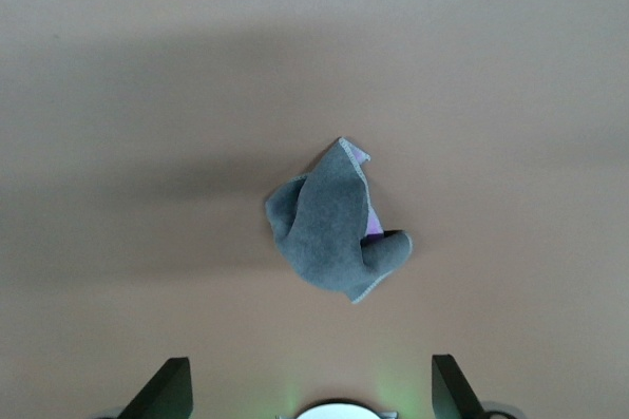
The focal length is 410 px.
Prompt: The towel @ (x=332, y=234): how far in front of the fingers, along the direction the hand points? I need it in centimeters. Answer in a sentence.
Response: Ignoring sideways offset, the towel @ (x=332, y=234) is ahead of the fingertips along the tool axis by 23.5 centimeters.

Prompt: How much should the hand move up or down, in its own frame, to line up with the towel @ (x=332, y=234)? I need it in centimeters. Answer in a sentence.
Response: According to the wrist camera, the towel @ (x=332, y=234) sits relative to the claw's center line at 1.0 centimeters up.

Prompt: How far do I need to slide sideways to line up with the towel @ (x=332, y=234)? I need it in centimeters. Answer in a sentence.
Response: Taken left-right from the claw, the towel @ (x=332, y=234) is located 0.6 centimeters to the right.

